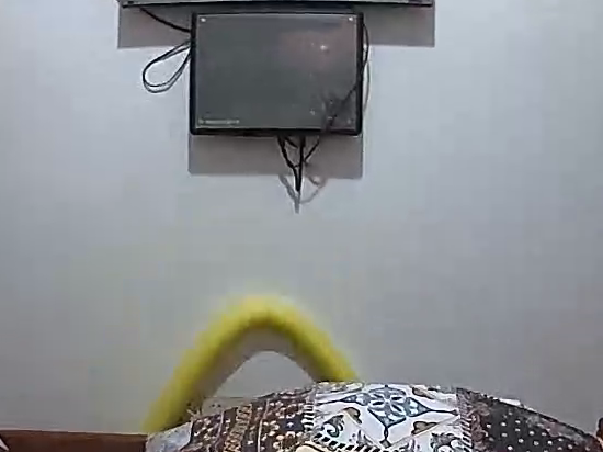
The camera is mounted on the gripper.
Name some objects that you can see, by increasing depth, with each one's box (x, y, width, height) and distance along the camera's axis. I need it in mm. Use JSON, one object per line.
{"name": "small black monitor", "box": [190, 10, 174, 126], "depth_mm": 1458}
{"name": "yellow foam tube", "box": [144, 295, 212, 137], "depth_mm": 1642}

